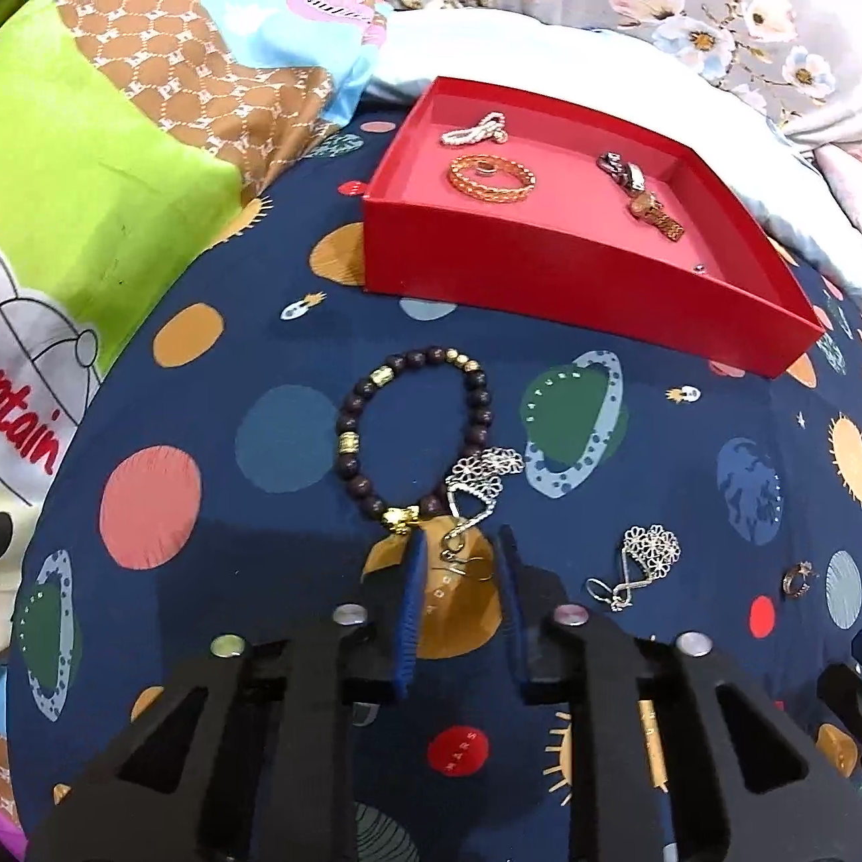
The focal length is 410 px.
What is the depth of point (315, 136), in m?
0.246
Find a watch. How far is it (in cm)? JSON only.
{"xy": [642, 193], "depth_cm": 24.6}
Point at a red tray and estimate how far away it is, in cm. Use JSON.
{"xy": [565, 279], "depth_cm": 15.6}
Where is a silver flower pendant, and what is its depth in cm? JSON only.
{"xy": [476, 485], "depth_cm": 14.0}
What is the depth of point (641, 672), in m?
0.061
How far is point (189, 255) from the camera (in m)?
0.172
